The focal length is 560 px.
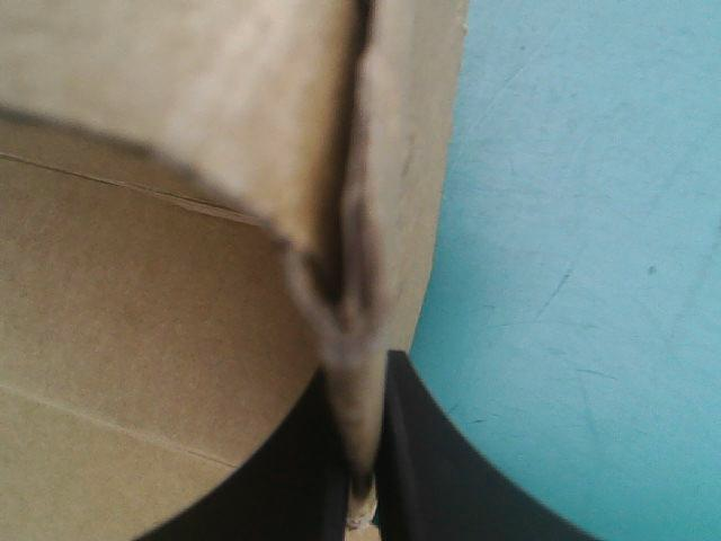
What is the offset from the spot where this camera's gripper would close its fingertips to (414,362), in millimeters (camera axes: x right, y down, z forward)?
(25, 25, 145)

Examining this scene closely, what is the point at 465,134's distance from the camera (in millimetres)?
259

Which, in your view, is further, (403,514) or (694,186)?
(694,186)

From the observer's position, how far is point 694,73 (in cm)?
24.9

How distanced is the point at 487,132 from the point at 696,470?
0.182 m

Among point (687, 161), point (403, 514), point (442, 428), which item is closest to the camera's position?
point (403, 514)

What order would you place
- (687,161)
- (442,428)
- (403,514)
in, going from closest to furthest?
1. (403,514)
2. (442,428)
3. (687,161)

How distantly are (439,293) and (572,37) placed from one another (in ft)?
0.428

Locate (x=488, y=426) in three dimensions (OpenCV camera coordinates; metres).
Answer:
(0.061, 0.086, 0.265)

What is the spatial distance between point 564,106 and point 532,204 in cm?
4.6

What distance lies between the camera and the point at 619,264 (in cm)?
25.5

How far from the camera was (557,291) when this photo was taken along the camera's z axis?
0.259 m

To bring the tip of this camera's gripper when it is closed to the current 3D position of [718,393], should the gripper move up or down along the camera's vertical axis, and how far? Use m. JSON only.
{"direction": "down", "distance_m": 0.035}

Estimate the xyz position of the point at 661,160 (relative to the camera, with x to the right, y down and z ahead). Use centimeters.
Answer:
(13.6, -3.7, 25.2)

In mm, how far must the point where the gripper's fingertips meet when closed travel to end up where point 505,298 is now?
155

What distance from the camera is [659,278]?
25.4 centimetres

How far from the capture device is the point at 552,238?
25.8 cm

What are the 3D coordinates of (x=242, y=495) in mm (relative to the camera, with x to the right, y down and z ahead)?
(-14, 30, 68)

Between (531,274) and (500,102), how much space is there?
0.081 meters

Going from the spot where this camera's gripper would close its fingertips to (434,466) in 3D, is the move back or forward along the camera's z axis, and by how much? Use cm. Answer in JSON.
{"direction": "back", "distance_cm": 4.6}

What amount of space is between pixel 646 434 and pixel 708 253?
3.42 inches

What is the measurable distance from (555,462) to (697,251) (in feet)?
0.381

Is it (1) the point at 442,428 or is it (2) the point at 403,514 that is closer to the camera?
(2) the point at 403,514

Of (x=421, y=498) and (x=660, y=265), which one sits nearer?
(x=421, y=498)

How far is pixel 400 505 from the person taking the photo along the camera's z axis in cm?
7.0

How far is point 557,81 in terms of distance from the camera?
25.4 centimetres

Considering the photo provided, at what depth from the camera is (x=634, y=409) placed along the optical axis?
10.13 inches
